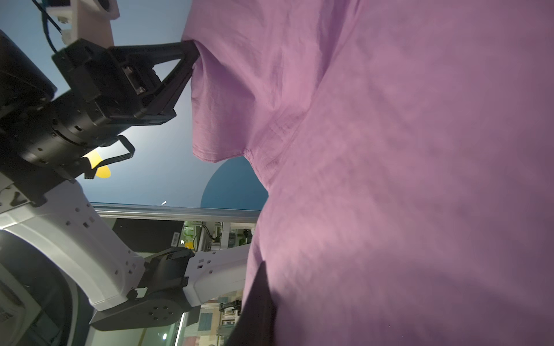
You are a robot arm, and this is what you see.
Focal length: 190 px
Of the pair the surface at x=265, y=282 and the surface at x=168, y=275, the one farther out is the surface at x=168, y=275.
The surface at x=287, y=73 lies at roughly 19.2 cm from the camera.
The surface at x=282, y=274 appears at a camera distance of 7.6 cm.
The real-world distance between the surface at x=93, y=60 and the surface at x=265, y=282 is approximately 20.7 cm.
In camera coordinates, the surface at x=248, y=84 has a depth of 21.7 cm.
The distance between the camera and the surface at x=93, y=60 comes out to 15.8 cm.
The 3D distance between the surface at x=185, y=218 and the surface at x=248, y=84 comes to 56.7 cm.
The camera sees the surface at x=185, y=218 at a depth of 64.9 cm.
